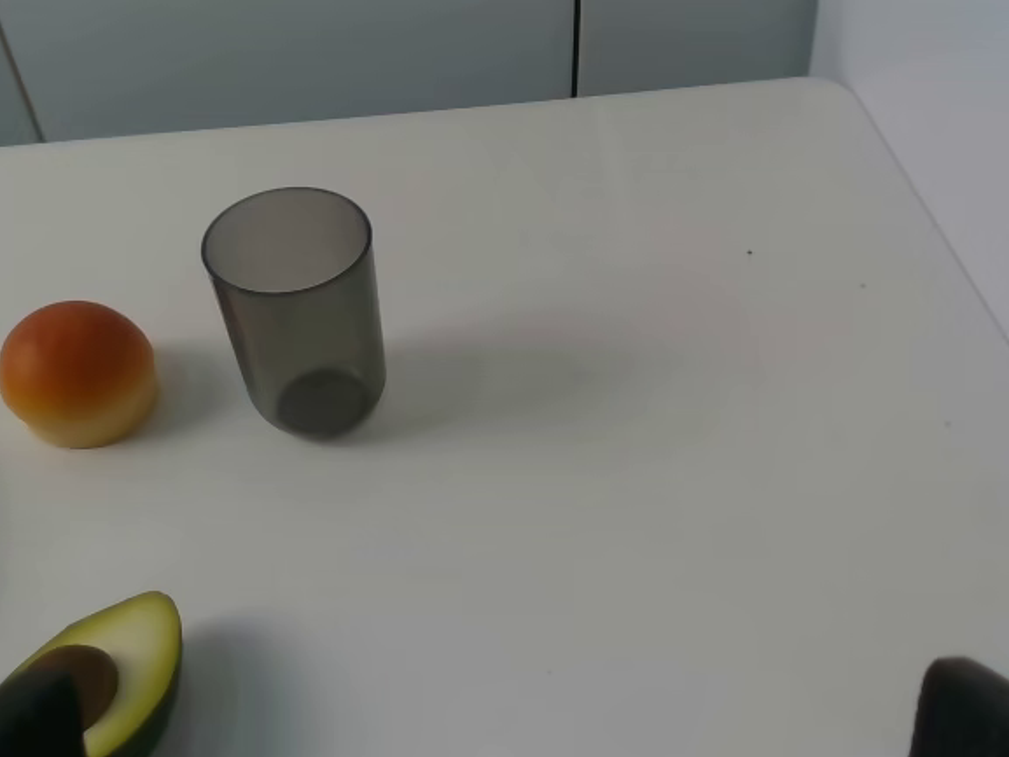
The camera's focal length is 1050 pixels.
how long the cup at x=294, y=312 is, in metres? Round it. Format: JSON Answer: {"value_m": 0.11}
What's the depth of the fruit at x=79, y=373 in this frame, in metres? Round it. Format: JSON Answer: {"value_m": 0.45}
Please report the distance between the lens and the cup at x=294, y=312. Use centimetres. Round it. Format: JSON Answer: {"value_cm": 41}
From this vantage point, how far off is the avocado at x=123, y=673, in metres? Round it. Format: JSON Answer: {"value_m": 0.37}
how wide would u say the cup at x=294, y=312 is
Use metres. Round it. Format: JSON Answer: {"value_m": 0.06}
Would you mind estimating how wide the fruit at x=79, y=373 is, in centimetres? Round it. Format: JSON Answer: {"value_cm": 7}
